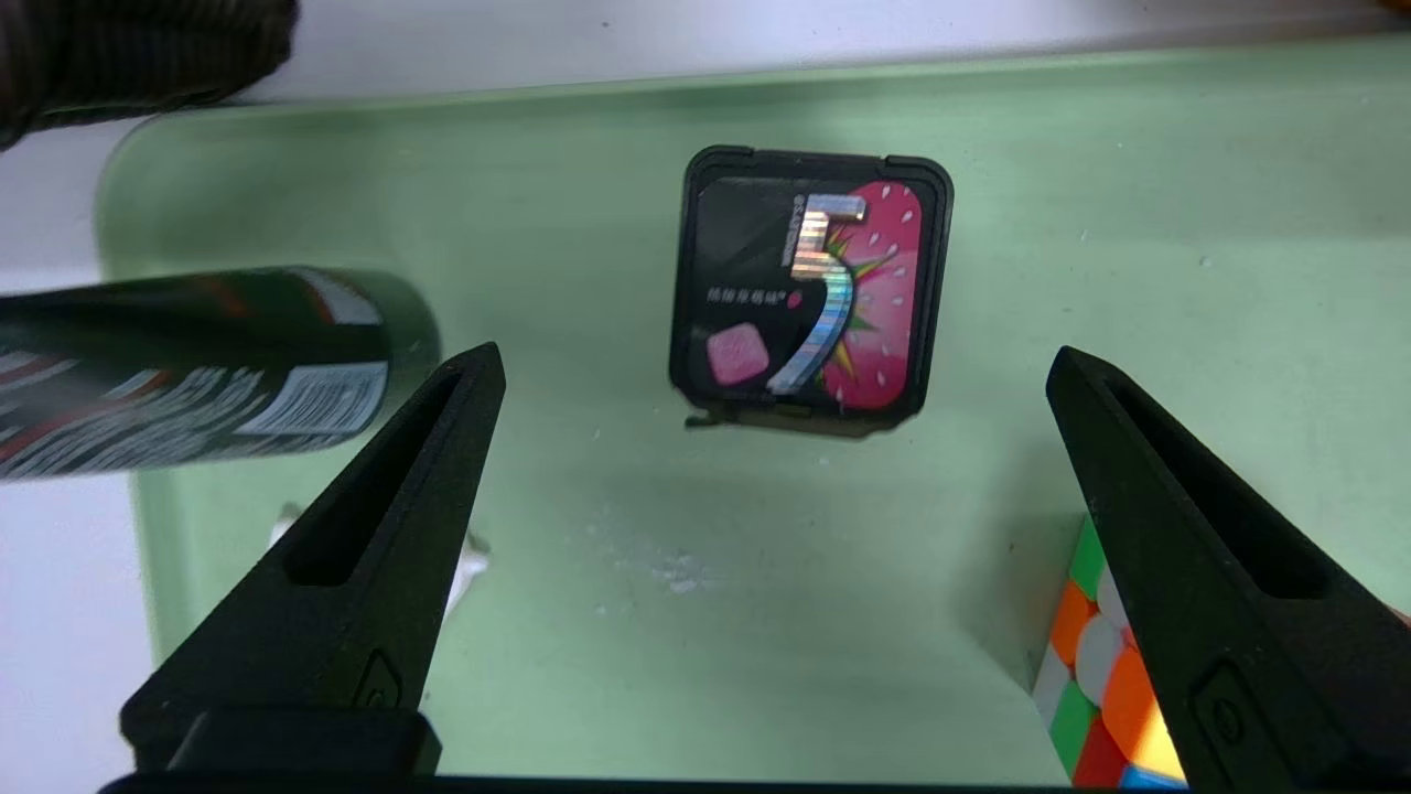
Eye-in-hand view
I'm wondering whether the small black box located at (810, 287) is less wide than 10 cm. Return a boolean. True
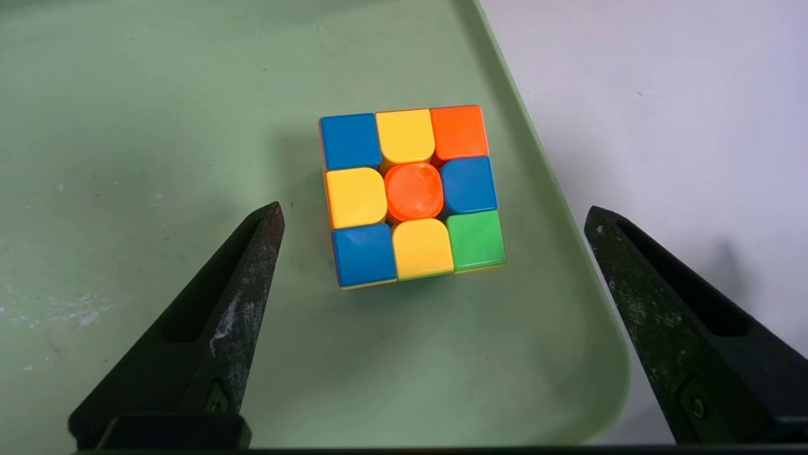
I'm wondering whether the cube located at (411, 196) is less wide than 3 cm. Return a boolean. False
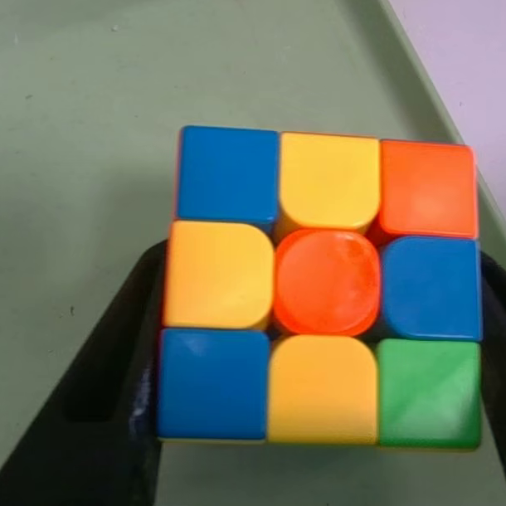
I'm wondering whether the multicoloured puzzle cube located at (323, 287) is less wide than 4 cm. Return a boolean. False
